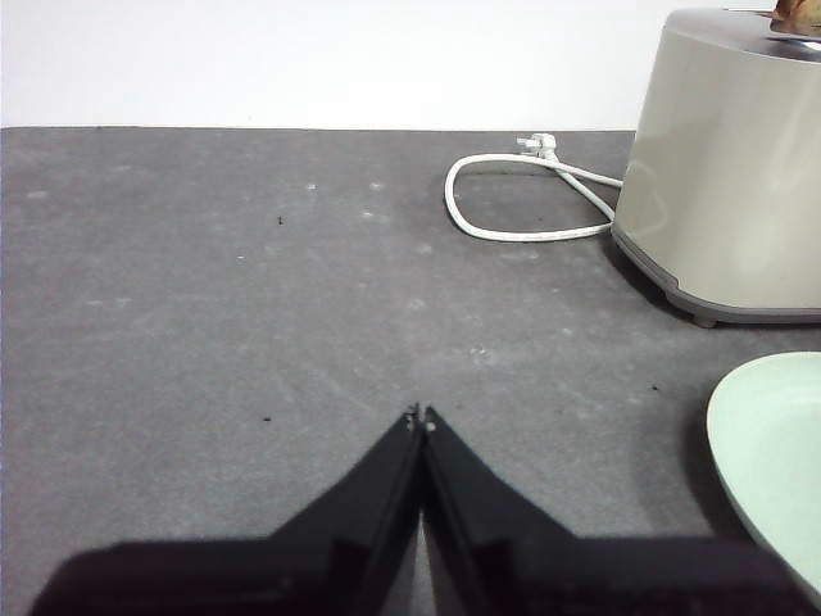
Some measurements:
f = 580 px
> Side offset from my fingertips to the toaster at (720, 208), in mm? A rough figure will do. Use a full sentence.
The side offset from the fingertips to the toaster at (720, 208) works out to 181 millimeters to the right.
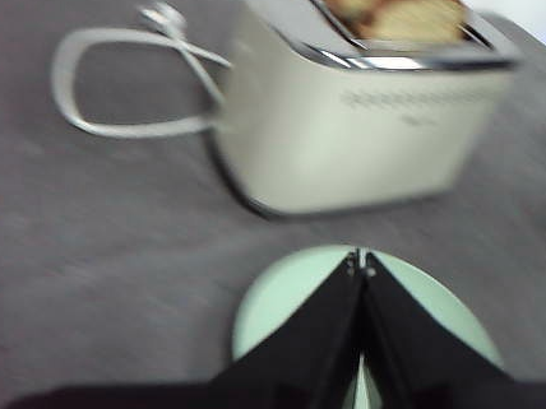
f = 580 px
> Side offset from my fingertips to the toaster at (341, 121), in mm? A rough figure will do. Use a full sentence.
The side offset from the fingertips to the toaster at (341, 121) works out to 15 millimeters to the left.
